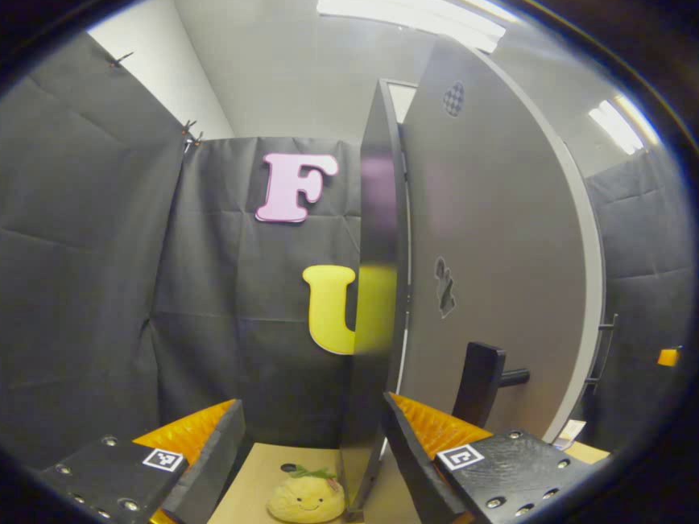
- I need to know if pixel (194, 191) is closer than 600 millimeters to the camera. Yes or no?
- No.
- Measure how far pixel (337, 468) and pixel (274, 185) are from each other. Use mm.
- Approximately 1172 millimeters.
- What depth would a depth sensor at the camera report for pixel (293, 441)? Use mm.
- Approximately 702 millimeters.
- what depth is pixel (456, 433) at
Use mm.
- Approximately 81 millimeters.
- How far off is pixel (274, 185) from whoever took this picture? Use mm.
- Approximately 890 millimeters.
- i need the depth for pixel (279, 287)
Use mm.
- Approximately 808 millimeters.
- From the camera, how far is pixel (337, 468)? Use mm.
- Approximately 585 millimeters.
